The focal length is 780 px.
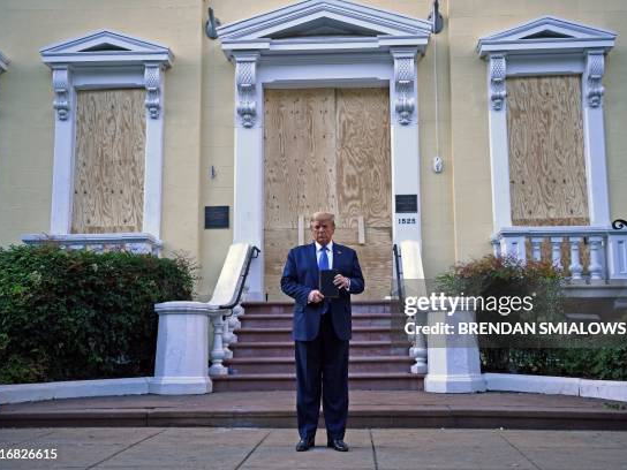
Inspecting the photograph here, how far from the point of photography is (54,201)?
12677mm

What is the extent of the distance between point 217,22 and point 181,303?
5.52m

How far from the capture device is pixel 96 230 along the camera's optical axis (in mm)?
12728

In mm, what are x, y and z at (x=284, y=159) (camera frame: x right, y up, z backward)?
(-489, 1257, -13081)

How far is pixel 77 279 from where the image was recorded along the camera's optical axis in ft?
31.2

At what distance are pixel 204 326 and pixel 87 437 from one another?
3098mm

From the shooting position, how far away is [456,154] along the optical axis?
12.5 m

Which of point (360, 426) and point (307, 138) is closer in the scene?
point (360, 426)

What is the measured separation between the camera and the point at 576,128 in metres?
12.5

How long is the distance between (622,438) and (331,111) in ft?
25.9

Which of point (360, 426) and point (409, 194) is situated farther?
point (409, 194)

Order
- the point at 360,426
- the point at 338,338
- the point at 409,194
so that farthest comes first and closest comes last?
the point at 409,194, the point at 360,426, the point at 338,338

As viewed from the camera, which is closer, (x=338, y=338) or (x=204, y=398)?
(x=338, y=338)

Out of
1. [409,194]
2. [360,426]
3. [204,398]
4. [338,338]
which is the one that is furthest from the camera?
[409,194]

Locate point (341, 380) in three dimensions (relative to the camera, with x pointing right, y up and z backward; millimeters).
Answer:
(220, -1133, -6095)

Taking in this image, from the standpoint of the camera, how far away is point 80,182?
42.3 ft

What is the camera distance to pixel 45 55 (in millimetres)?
12813

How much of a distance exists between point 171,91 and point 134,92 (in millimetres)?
649

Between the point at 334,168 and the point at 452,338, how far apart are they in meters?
4.69

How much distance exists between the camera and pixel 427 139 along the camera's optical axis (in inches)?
500

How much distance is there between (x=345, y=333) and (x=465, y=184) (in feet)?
22.3

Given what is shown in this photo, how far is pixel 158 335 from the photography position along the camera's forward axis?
381 inches

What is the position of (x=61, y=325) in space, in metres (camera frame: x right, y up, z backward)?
(-2.95, -1.06, -9.26)
